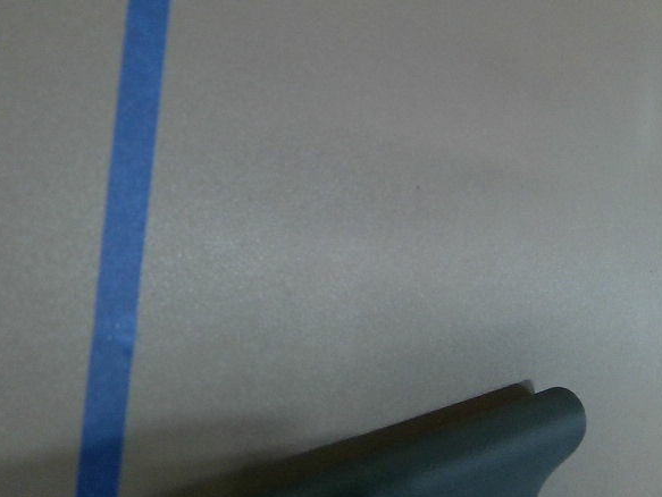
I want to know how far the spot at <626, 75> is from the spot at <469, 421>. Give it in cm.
22.1
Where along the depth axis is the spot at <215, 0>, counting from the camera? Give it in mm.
143
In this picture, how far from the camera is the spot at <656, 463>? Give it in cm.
36.9
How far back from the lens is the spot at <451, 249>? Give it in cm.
21.3
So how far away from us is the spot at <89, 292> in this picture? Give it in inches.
5.1
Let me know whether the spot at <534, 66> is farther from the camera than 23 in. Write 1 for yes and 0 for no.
0
